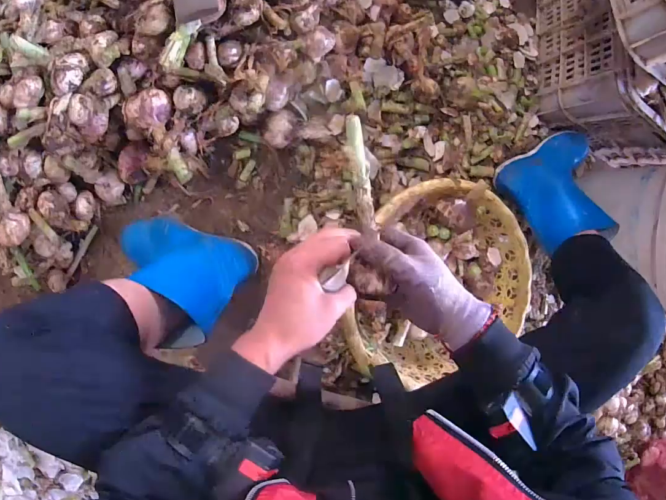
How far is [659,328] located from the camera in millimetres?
322

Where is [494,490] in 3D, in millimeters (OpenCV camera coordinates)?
(106, 159, 195)

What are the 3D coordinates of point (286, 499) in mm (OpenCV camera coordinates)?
(-29, 157, 198)

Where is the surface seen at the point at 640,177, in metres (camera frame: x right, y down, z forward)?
(0.579, -0.134, 0.524)

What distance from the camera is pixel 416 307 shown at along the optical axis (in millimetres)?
337

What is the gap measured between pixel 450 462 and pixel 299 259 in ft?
0.648

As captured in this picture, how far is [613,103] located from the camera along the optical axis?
0.483 metres

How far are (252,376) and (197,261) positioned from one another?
0.231 meters

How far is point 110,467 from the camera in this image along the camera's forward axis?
0.232 meters

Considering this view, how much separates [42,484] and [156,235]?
0.639 m

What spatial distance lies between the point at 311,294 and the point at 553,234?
1.419 ft

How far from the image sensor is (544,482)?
0.241 metres

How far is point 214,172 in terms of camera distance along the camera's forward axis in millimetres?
592

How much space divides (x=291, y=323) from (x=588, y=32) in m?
0.712

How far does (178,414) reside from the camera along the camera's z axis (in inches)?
10.52

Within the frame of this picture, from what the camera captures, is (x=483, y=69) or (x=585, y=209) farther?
(x=483, y=69)

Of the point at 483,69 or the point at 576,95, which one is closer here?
the point at 576,95

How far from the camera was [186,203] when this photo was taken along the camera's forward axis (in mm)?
596

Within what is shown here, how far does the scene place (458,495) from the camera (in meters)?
0.212

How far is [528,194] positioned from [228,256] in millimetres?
507
